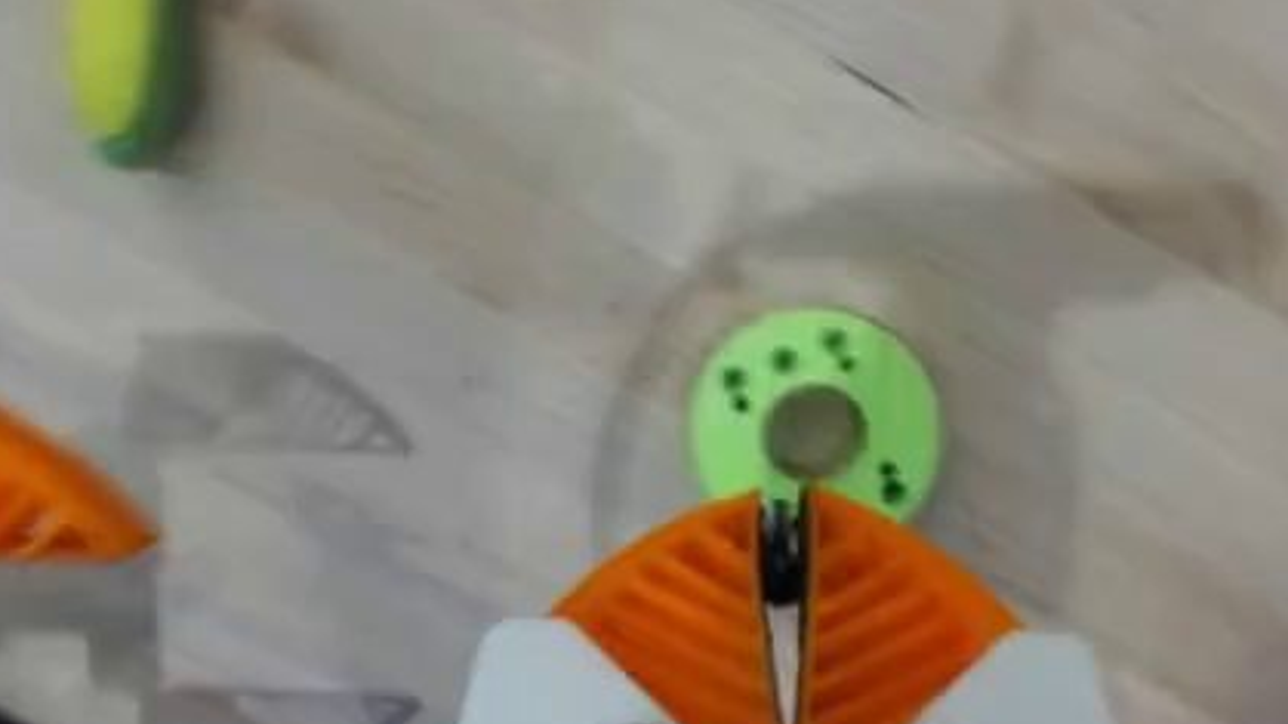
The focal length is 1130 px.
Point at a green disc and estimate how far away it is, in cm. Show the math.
Pixel: (815, 408)
Edge pixels: (695, 394), (936, 422)
Apparent span = sqrt((936 - 695)^2 + (422 - 394)^2) = 243 px
Actual span ≈ 8.6 cm
Distance from the camera = focal length * actual span / apparent span = 1130 * 8.6 / 243 = 40.0 cm
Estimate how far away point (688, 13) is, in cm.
39.4
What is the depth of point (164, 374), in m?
0.423
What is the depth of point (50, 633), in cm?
44.3
